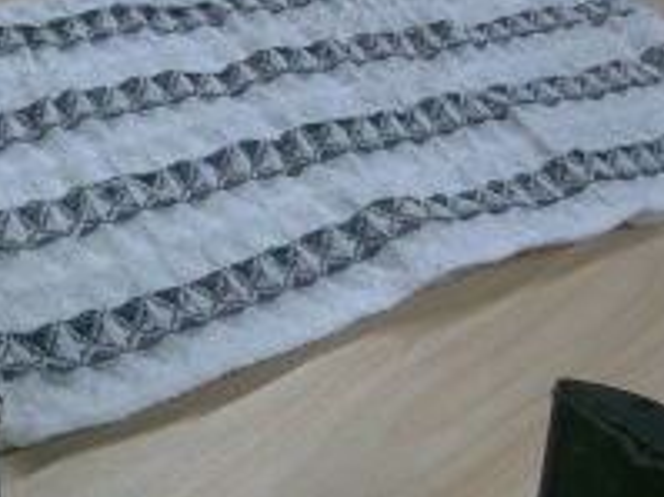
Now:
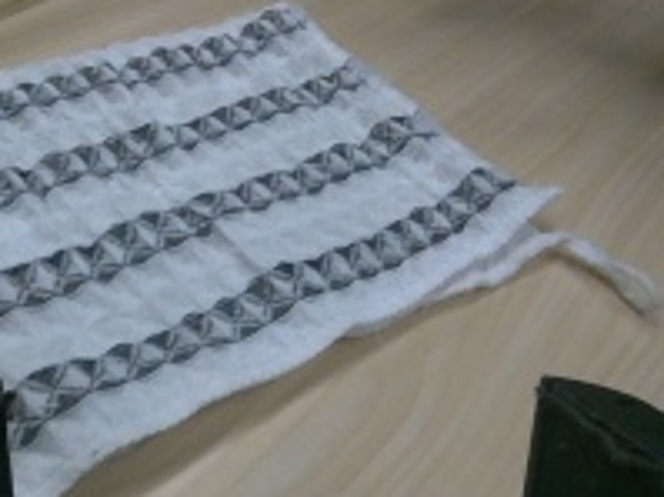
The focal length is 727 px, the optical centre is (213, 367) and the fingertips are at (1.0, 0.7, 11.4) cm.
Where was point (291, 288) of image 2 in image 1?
[584, 172]
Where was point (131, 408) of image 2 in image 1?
[465, 240]
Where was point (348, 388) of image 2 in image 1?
[630, 266]
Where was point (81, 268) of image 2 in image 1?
[398, 130]
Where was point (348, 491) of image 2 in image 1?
[637, 346]
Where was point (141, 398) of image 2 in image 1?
[471, 234]
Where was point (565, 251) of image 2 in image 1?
out of view
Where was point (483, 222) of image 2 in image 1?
out of view
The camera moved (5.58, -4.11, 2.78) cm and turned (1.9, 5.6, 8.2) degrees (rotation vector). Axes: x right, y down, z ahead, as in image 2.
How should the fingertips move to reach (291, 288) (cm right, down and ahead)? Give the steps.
Same point in image 1: (584, 172)
Lens distortion: small
Corrected for the turn = (584, 172) rotated by (-1.9, -5.6, -8.2) degrees = (468, 162)
Parallax in x = 468 - 291 = 177 px
Pixels from centre = 468 - 213 = 255 px
Depth = (focal length * move right - pixels from centre * move ahead) / parallax = (727 * 5.58 - 255 * 2.78) / 177 = (4056.66 - 708.9) / 177 = 3347.76 / 177 = 18.9 cm
Right of the camera = (x - centre x) * depth / focal length = (291 - 213) * 18.9 / 727 = 2.0 cm
Down from the camera = (y - centre y) * depth / focal length = (288 - 367) * 18.9 / 727 = -2.1 cm
From the fingertips = (right, down, depth) - fingertips = (2.0, -2.1, 18.9) - (1.0, 0.7, 11.4) = (1.0, -2.8, 7.5) cm
Between the fingers? no
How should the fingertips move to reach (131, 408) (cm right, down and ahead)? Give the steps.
Same point in image 1: (465, 240)
Lens distortion: small
Corrected for the turn = (465, 240) rotated by (-1.9, -5.6, -8.2) degrees = (369, 239)
Parallax in x = 369 - 131 = 238 px
Pixels from centre = 369 - 213 = 156 px
Depth = (focal length * move right - pixels from centre * move ahead) / parallax = (727 * 5.58 - 156 * 2.78) / 238 = (4056.66 - 433.68) / 238 = 3622.98 / 238 = 15.2 cm
Right of the camera = (x - centre x) * depth / focal length = (131 - 213) * 15.2 / 727 = -1.7 cm
Down from the camera = (y - centre y) * depth / focal length = (408 - 367) * 15.2 / 727 = 0.9 cm
From the fingertips = (right, down, depth) - fingertips = (-1.7, 0.9, 15.2) - (1.0, 0.7, 11.4) = (-2.7, 0.2, 3.8) cm
Between the fingers? no
